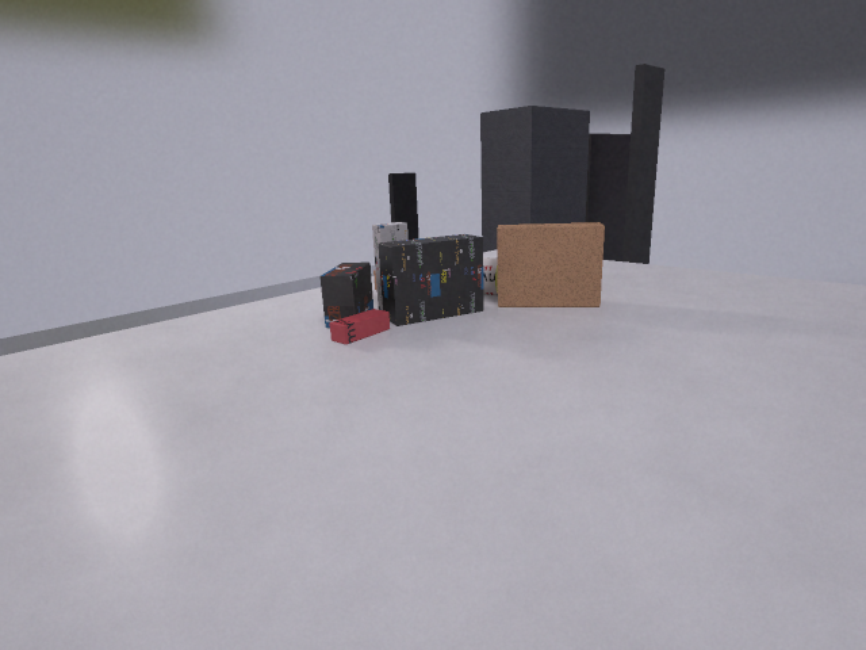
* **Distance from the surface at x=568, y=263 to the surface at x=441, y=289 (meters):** 0.136
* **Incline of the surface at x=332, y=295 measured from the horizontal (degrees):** 90
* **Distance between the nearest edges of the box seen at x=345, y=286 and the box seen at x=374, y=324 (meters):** 0.011
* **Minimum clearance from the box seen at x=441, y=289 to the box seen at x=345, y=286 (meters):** 0.019
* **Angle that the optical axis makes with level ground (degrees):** 17
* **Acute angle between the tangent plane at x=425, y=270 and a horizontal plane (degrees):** 90
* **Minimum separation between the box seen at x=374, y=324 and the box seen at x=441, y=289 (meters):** 0.010
